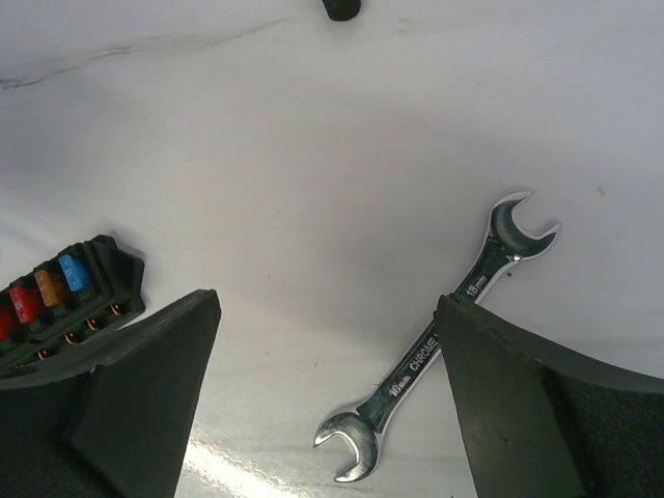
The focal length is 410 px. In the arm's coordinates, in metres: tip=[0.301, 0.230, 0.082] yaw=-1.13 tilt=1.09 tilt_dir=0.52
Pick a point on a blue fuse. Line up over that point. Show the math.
Blue fuse: at (77, 275)
Going straight down, the gripper lands at: (342, 311)
Error right in the image ~ -0.130 m
Error up in the image ~ 0.016 m
Image right, in the arm's axes = (cos(yaw), sin(yaw)) = (cos(-1.13), sin(-1.13)) = (0.427, -0.904)
Image up, in the arm's axes = (-sin(yaw), cos(yaw)) = (0.904, 0.427)
Move = error right * image right + error up * image up = -0.130 * (0.427, -0.904) + 0.016 * (0.904, 0.427) = (-0.041, 0.124) m
Target = tip + move = (0.301, 0.230) + (-0.041, 0.124) = (0.260, 0.354) m
Length of the move = sqrt((-0.041)**2 + 0.124**2) = 0.131 m
Lined up before moving (within 0.02 m)? 0.131 >= 0.02, so no
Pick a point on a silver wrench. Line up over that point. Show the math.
Silver wrench: at (508, 246)
Going straight down, the gripper lands at: (342, 311)
Error right in the image ~ 0.086 m
Error up in the image ~ 0.032 m
Image right, in the arm's axes = (cos(yaw), sin(yaw)) = (cos(-1.13), sin(-1.13)) = (0.427, -0.904)
Image up, in the arm's axes = (-sin(yaw), cos(yaw)) = (0.904, 0.427)
Move = error right * image right + error up * image up = 0.086 * (0.427, -0.904) + 0.032 * (0.904, 0.427) = (0.066, -0.064) m
Target = tip + move = (0.301, 0.230) + (0.066, -0.064) = (0.367, 0.166) m
Length of the move = sqrt(0.066**2 + (-0.064)**2) = 0.092 m
Lined up before moving (within 0.02 m)? 0.092 >= 0.02, so no
